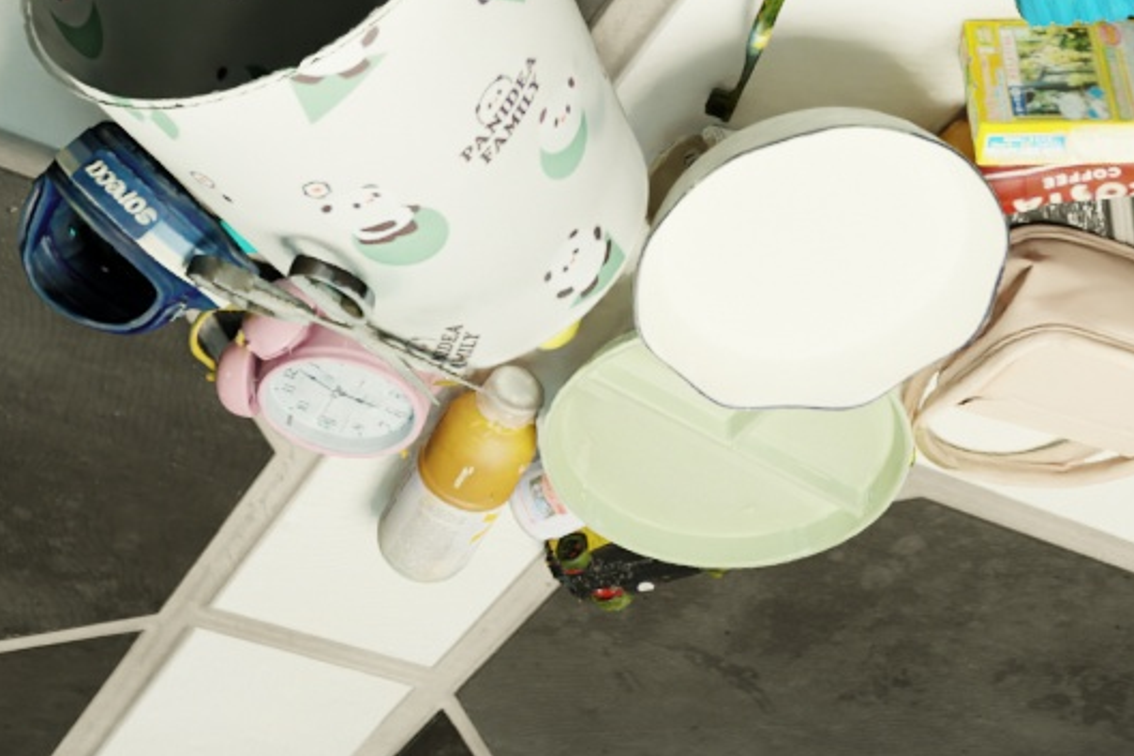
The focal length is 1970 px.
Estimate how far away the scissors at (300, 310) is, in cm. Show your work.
Opposite edges: (187, 267), (468, 388)
True size across the view: about 14.7 cm
Apparent size = sqrt((468 - 187)^2 + (388 - 267)^2) = 306 px
Depth = focal length * true size / apparent size = 1970 * 14.7 / 306 = 94.6 cm
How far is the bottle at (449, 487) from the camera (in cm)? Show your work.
Opposite edges: (526, 367), (406, 579)
True size across the view: about 15.9 cm
Apparent size = sqrt((526 - 406)^2 + (579 - 367)^2) = 244 px
Depth = focal length * true size / apparent size = 1970 * 15.9 / 244 = 128.4 cm
